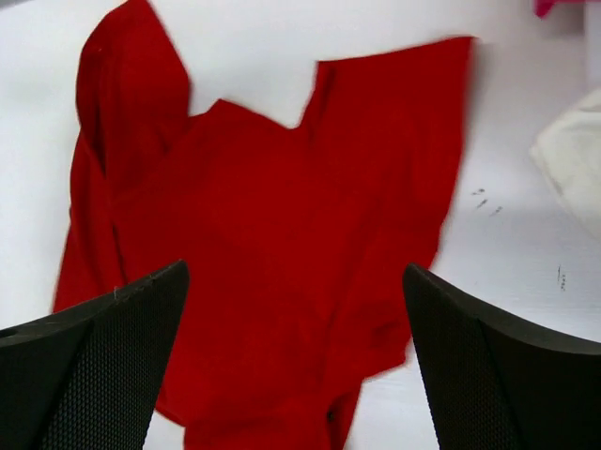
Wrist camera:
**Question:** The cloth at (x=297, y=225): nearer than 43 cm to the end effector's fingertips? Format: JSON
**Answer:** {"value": true}

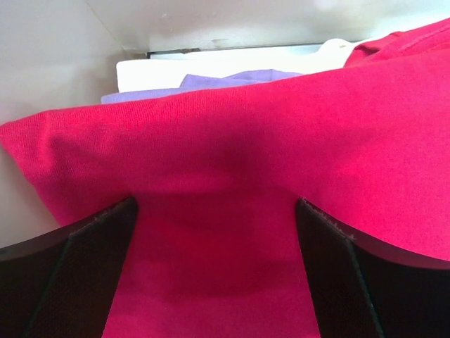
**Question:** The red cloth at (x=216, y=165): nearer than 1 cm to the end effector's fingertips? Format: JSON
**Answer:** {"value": false}

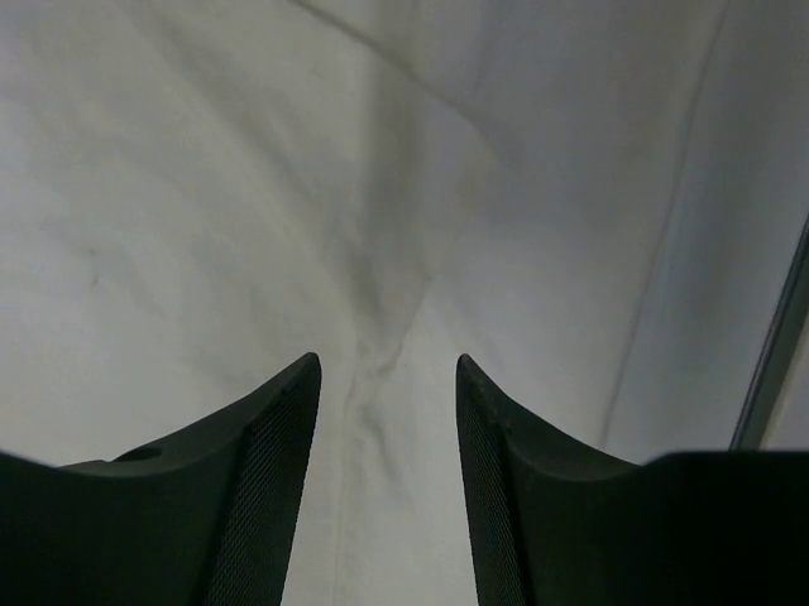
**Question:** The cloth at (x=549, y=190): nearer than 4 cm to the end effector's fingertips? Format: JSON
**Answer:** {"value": false}

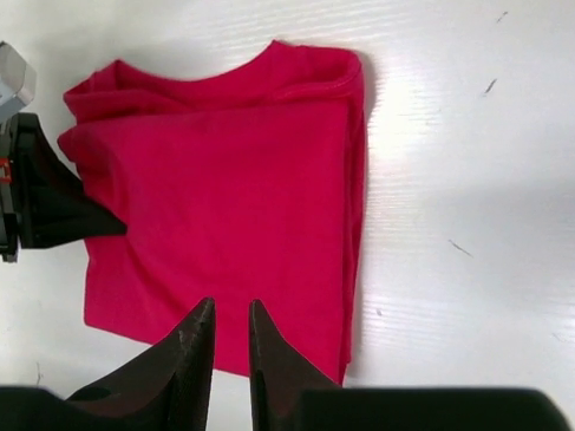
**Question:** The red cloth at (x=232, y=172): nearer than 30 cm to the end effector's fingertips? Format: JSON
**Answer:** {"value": true}

